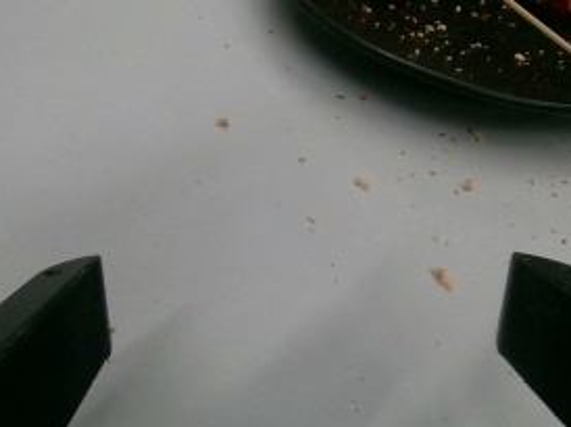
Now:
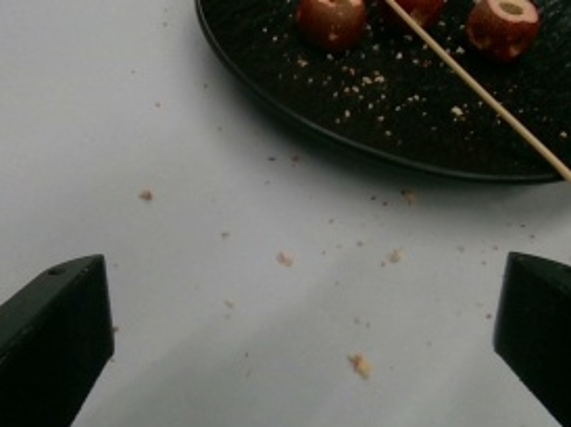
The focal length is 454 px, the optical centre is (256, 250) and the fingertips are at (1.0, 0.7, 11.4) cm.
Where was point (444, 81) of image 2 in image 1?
[504, 32]
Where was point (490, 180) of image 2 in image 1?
[564, 109]
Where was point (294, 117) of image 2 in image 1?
[367, 46]
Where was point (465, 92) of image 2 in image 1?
[526, 41]
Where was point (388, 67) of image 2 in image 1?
[449, 18]
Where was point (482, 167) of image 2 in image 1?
[555, 98]
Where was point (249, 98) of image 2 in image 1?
[317, 35]
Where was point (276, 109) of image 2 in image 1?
[348, 39]
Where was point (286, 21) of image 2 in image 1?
out of view
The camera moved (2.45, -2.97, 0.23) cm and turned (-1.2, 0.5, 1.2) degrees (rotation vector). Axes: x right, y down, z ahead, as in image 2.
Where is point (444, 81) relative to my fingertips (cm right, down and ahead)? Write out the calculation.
Same point in image 1: (504, 32)
Lens distortion: small
Without the rotation = (504, 32) rotated by (1.2, -0.5, -1.2) degrees = (497, 16)
Parallax in y = 16 - 81 = -65 px
Pixels from centre = 16 - 250 = -234 px
Depth = (focal length · move down - pixels from centre · move ahead) / parallax = (454 · (-2.97) - (-234) · 0.23) / (-65) = (-1348.38 - (-53.82)) / (-65) = -1294.56 / (-65) = 19.9 cm
Right of the camera = (x - centre x) · depth / focal length = (444 - 256) · 19.9 / 454 = 8.2 cm
Down from the camera = (y - centre y) · depth / focal length = (81 - 250) · 19.9 / 454 = -7.4 cm
Offset = (right, down, depth) - fingertips = (8.2, -7.4, 19.9) - (1.0, 0.7, 11.4) = (7.2, -8.1, 8.5) cm
Would the fingertips close on that exact spot? no
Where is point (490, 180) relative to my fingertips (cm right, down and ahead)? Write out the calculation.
Same point in image 1: (564, 109)
Lens distortion: small
Without the rotation = (564, 109) rotated by (1.2, -0.5, -1.2) degrees = (557, 93)
Parallax in y = 93 - 180 = -87 px
Pixels from centre = 93 - 250 = -157 px
Depth = (focal length · move down - pixels from centre · move ahead) / parallax = (454 · (-2.97) - (-157) · 0.23) / (-87) = (-1348.38 - (-36.11)) / (-87) = -1312.27 / (-87) = 15.1 cm
Right of the camera = (x - centre x) · depth / focal length = (490 - 256) · 15.1 / 454 = 7.8 cm
Down from the camera = (y - centre y) · depth / focal length = (180 - 250) · 15.1 / 454 = -2.3 cm
Offset = (right, down, depth) - fingertips = (7.8, -2.3, 15.1) - (1.0, 0.7, 11.4) = (6.8, -3.0, 3.7) cm
Would the fingertips close on that exact spot? no
